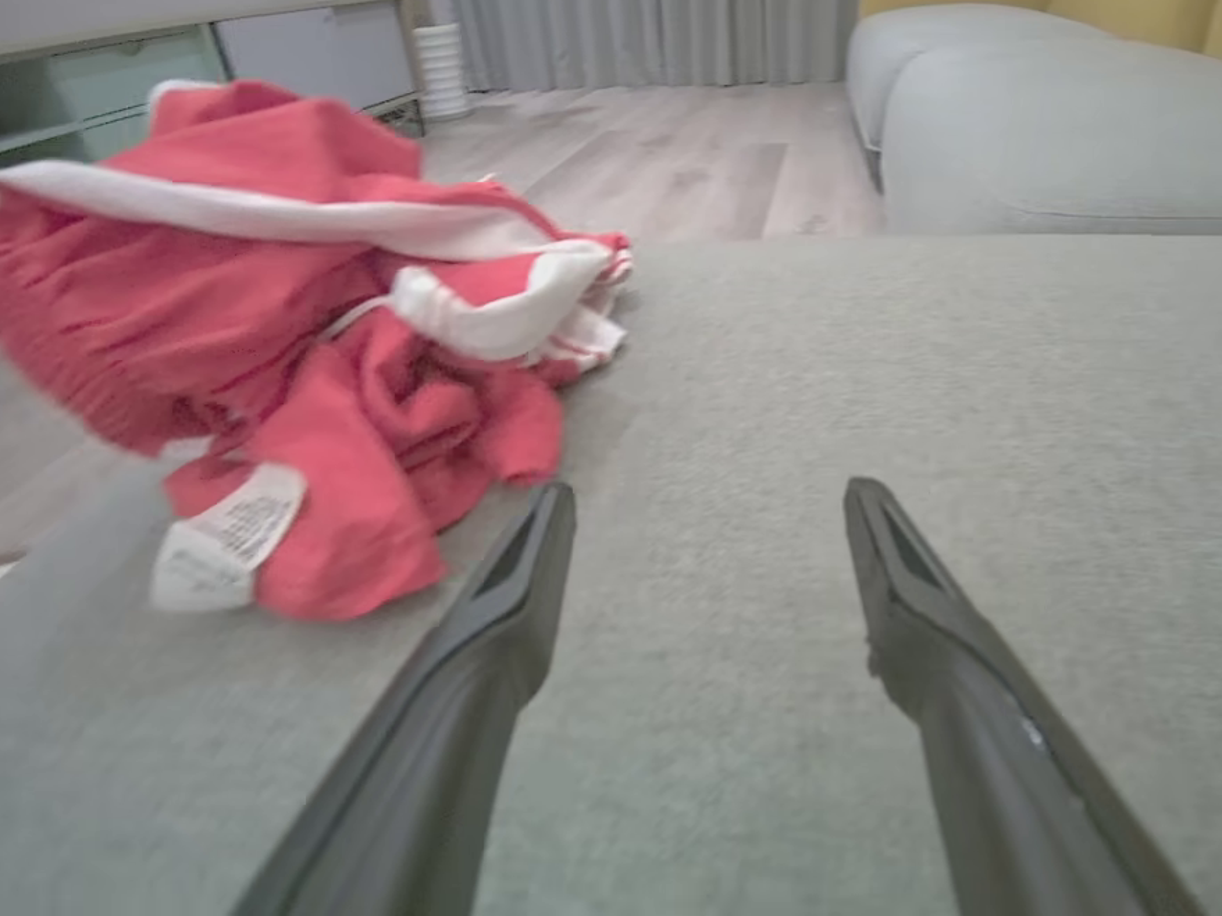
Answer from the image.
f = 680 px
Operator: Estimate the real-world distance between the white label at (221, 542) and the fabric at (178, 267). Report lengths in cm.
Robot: About 8.0 cm.
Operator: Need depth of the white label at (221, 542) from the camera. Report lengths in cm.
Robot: Roughly 17.9 cm.
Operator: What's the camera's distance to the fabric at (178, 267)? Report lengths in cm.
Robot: Roughly 18.8 cm.
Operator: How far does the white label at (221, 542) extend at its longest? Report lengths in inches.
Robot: close to 1.7 in
